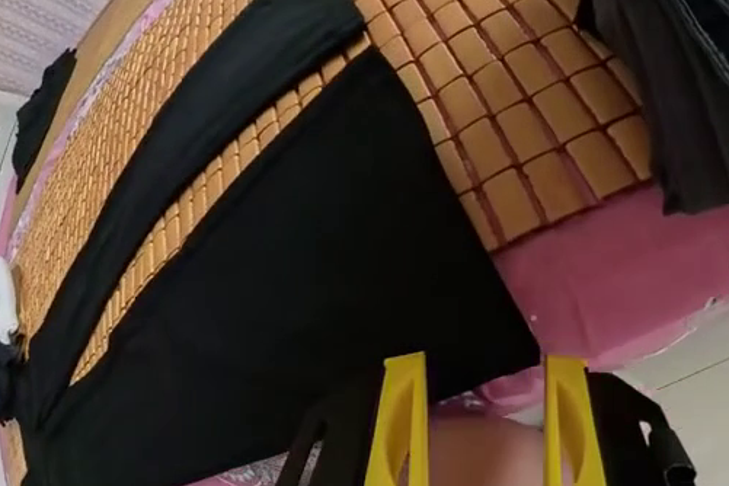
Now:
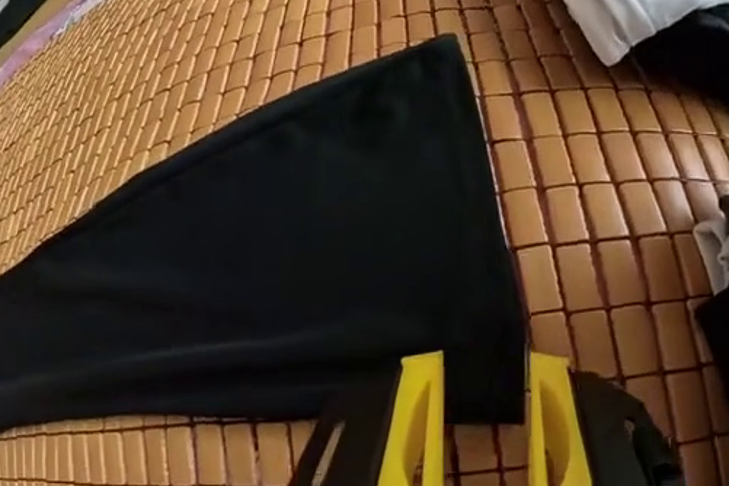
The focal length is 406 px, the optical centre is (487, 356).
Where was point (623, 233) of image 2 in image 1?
[500, 8]
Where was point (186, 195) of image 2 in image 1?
[196, 154]
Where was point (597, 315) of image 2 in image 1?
[492, 66]
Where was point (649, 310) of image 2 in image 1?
[538, 43]
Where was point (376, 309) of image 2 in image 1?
[326, 141]
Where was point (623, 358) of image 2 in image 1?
[526, 84]
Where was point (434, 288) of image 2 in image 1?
[363, 107]
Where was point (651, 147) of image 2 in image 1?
out of view
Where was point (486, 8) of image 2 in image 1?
out of view
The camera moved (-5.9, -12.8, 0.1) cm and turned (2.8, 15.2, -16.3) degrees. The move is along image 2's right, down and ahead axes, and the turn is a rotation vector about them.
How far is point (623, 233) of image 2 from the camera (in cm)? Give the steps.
In image 1: (500, 8)
Lens distortion: too large to triangulate
Estimated depth ≈ 20.0 cm
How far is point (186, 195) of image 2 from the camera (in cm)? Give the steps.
In image 1: (196, 154)
Lens distortion: too large to triangulate
Estimated depth ≈ 21.4 cm
